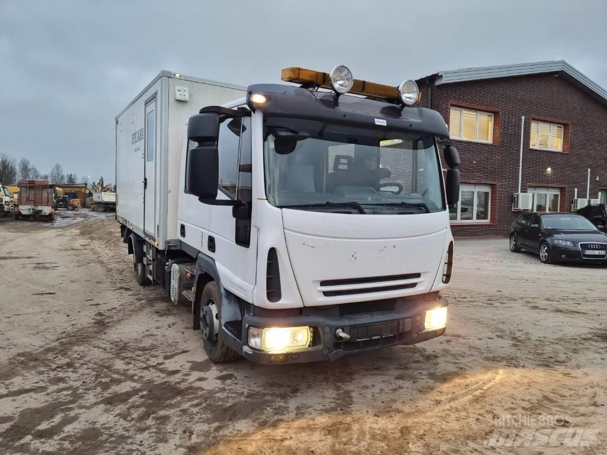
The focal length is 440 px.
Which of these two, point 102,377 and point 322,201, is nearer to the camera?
point 322,201

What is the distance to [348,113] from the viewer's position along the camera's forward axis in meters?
3.70

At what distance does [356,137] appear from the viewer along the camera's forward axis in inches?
150

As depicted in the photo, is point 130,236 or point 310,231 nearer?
point 310,231

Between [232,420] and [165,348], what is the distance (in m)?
1.95

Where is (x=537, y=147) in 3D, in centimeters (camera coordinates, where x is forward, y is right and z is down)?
(2009, 1062, -362)

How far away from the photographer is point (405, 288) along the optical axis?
152 inches

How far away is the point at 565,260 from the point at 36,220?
29.1 metres

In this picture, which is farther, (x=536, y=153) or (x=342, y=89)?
(x=536, y=153)

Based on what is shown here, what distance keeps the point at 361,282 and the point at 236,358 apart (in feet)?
5.43

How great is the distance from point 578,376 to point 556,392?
536mm

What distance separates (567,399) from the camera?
3.78 meters

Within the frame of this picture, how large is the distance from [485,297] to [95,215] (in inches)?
1323

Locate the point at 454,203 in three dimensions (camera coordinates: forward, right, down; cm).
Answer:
(439, 150, -24)

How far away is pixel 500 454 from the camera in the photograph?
2.96 metres

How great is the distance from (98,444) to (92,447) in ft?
0.14

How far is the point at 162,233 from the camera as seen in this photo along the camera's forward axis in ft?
18.9

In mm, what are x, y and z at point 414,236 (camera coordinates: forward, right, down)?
(3760, 939, 78)

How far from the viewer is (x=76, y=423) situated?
3.35 m

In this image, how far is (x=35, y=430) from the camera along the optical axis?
3244 mm

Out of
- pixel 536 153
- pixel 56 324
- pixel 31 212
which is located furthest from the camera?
pixel 31 212

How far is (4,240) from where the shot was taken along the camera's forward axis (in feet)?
54.9

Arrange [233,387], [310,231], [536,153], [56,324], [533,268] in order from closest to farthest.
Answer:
[310,231]
[233,387]
[56,324]
[533,268]
[536,153]
